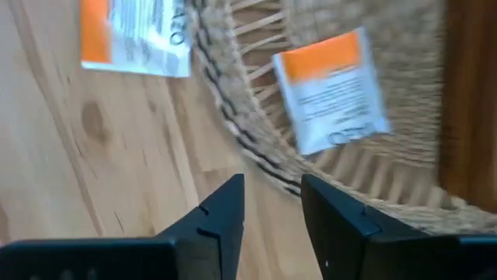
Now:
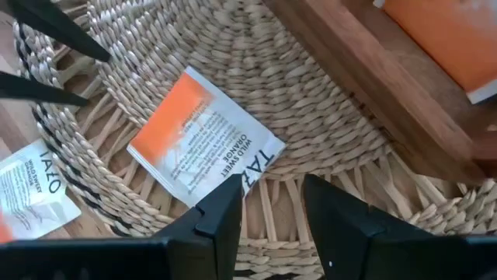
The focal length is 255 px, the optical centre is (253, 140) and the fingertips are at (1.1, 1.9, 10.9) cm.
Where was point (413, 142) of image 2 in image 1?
[472, 167]
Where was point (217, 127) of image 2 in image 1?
[353, 88]
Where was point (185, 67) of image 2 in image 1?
[359, 25]
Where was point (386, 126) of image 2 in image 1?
[459, 151]
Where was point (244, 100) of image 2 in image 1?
[380, 81]
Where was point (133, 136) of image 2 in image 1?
[284, 48]
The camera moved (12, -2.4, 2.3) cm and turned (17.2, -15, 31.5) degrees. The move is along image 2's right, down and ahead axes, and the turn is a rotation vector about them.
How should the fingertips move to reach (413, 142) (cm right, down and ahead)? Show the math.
Same point in image 1: (472, 167)
Lens distortion: small
Corrected for the turn = (472, 167) rotated by (-17.2, 15, -31.5) degrees = (621, 80)
Parallax in x = 621 − 413 = 208 px
Pixels from centre = 621 − 253 = 368 px
Depth = (focal length × move right − pixels from centre × move ahead) / parallax = (255 × 12 − 368 × 2.3) / 208 = (3060 − 846.4) / 208 = 2213.6 / 208 = 10.6 cm
Right of the camera = (x − centre x) × depth / focal length = (413 − 253) × 10.6 / 255 = 6.7 cm
Down from the camera = (y − centre y) × depth / focal length = (142 − 140) × 10.6 / 255 = 0.1 cm
Offset = (right, down, depth) − fingertips = (6.7, 0.1, 10.6) − (1.1, 1.9, 10.9) = (5.6, -1.8, -0.3) cm
If I closed now, would that point be between the fingertips? no
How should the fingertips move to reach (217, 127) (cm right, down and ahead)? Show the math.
Same point in image 1: (353, 88)
Lens distortion: small
Corrected for the turn = (353, 88) rotated by (-17.2, 15, -31.5) degrees = (403, 93)
Parallax in x = 403 − 217 = 186 px
Pixels from centre = 403 − 253 = 150 px
Depth = (focal length × move right − pixels from centre × move ahead) / parallax = (255 × 12 − 150 × 2.3) / 186 = (3060 − 345) / 186 = 2715 / 186 = 14.6 cm
Right of the camera = (x − centre x) × depth / focal length = (217 − 253) × 14.6 / 255 = -2.1 cm
Down from the camera = (y − centre y) × depth / focal length = (127 − 140) × 14.6 / 255 = -0.7 cm
Offset = (right, down, depth) − fingertips = (-2.1, -0.7, 14.6) − (1.1, 1.9, 10.9) = (-3.2, -2.6, 3.7) cm
If I closed now, would that point be between the fingertips? no
